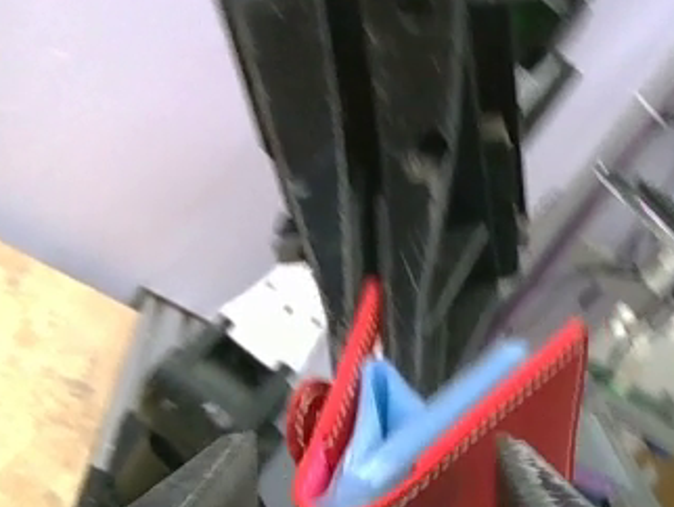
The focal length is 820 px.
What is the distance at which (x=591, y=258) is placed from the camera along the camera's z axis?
2.707ft

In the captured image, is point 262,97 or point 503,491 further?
point 262,97

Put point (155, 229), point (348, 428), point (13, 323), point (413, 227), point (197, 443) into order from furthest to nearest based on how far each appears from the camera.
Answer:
point (155, 229), point (13, 323), point (197, 443), point (413, 227), point (348, 428)

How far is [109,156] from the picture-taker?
76.2 centimetres

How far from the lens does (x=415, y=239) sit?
0.636 ft

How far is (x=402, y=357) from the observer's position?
188 mm

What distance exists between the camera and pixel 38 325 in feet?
2.244

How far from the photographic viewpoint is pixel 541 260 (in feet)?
2.577

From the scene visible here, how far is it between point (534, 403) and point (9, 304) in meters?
0.610

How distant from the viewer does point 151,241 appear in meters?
0.801

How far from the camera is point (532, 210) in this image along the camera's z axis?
787 millimetres

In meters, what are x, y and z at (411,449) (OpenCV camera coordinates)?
(0.013, 0.035, 0.144)

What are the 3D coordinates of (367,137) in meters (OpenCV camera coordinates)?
(0.008, -0.028, 0.203)

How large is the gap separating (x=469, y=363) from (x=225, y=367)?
29.5 centimetres

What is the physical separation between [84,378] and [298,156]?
50.7 cm

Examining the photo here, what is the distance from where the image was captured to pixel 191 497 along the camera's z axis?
0.110m

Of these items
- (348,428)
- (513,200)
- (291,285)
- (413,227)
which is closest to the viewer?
(348,428)

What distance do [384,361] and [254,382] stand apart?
12.76 inches

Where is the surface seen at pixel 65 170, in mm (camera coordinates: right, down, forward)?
(-241, -72, 764)

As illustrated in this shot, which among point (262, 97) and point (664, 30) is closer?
point (262, 97)

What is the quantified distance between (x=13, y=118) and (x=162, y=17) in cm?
15.8

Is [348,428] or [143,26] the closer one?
[348,428]

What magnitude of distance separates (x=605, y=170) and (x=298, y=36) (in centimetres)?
57.5
